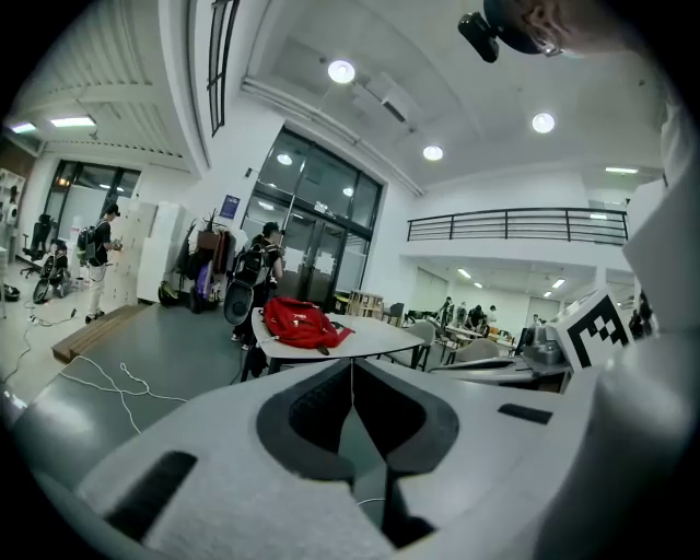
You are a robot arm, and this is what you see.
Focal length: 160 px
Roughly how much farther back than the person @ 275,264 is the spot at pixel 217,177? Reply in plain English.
Around 61 centimeters deeper.
